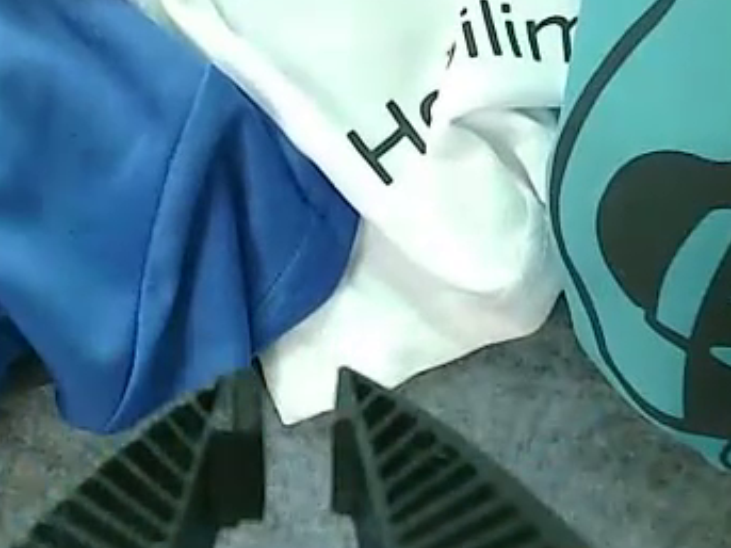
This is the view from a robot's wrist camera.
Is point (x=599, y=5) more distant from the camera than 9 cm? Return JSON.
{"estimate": true}
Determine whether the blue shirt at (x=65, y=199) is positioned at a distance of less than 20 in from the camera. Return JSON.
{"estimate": true}
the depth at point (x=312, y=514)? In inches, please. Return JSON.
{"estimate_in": 11.2}
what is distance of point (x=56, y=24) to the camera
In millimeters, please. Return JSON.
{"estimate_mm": 226}
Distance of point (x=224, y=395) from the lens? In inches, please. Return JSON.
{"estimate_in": 4.9}
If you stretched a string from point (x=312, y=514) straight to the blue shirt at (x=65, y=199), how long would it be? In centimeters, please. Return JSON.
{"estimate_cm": 11.9}
